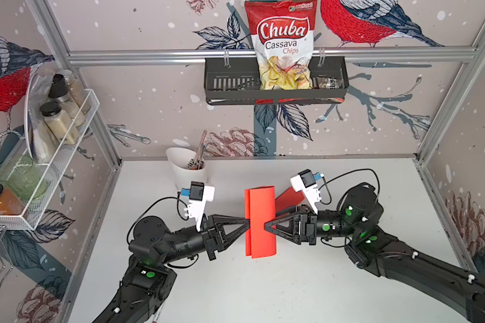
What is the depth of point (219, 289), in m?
0.92
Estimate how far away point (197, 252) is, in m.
0.64
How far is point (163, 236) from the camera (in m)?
0.56
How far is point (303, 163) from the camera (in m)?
1.26
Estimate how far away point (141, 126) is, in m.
1.18
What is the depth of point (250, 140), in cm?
123.7
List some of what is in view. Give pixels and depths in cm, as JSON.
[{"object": "wooden utensil in cup", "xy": [194, 164], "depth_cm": 111.1}]
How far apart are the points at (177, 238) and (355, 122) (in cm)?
84.7
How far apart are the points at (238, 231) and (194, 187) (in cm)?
13.1
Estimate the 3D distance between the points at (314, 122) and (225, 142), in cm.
34.2
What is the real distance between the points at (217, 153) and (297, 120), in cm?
33.8
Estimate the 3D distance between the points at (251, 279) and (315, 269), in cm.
19.0
